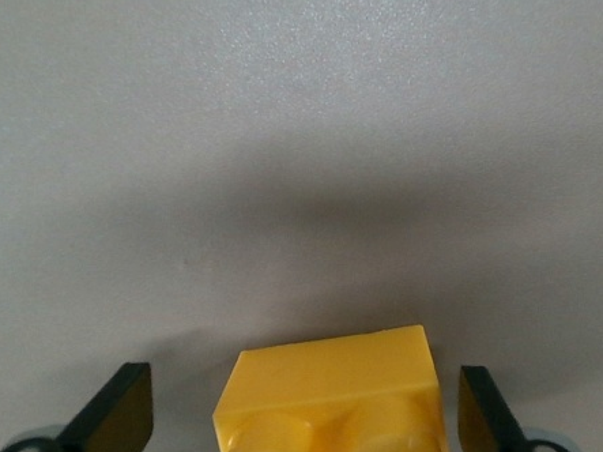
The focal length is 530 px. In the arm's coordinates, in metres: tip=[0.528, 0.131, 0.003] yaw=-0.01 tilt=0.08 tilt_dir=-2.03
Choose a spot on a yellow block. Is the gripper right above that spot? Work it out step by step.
Yellow block: pixel (334, 415)
Where the gripper would land: (307, 378)
Gap right in the image ≈ 0.009 m
Gap up in the image ≈ 0.001 m
Image right, in the arm's axes = (cos(yaw), sin(yaw)) = (cos(-0.01), sin(-0.01)) = (1.000, -0.010)
Image up, in the arm's axes = (-sin(yaw), cos(yaw)) = (0.010, 1.000)
Move = gap right × image right + gap up × image up = 0.009 × (1.000, -0.010) + 0.001 × (0.010, 1.000) = (0.009, 0.001) m
Goal = tip + move = (0.528, 0.131) + (0.009, 0.001) = (0.537, 0.132) m
Distance to move = √(0.009² + 0.001²) = 0.009 m
Lined up (within 0.02 m)? 0.009 < 0.02, so yes
